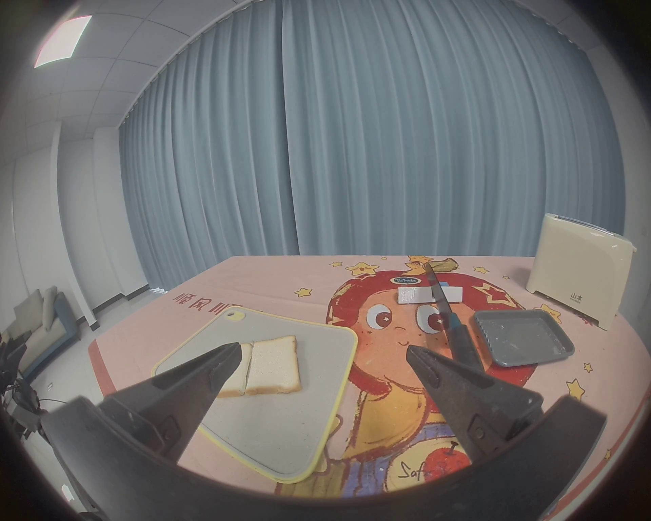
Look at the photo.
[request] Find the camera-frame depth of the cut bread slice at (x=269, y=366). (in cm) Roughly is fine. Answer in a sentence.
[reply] The cut bread slice at (x=269, y=366) appears at a camera distance of 18 cm.
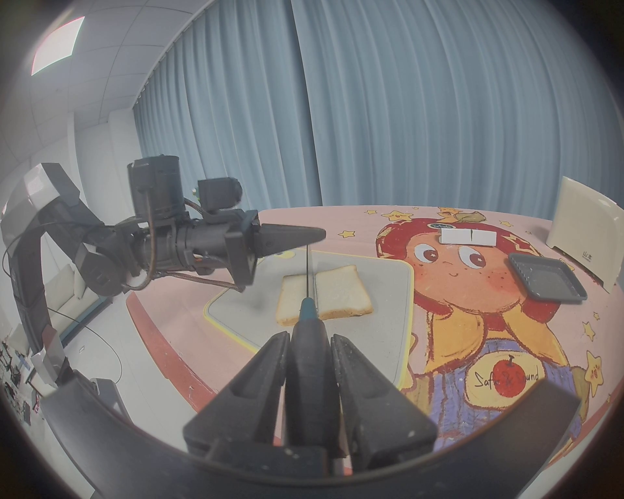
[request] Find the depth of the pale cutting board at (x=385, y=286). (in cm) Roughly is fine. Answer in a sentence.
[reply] The pale cutting board at (x=385, y=286) appears at a camera distance of 20 cm.
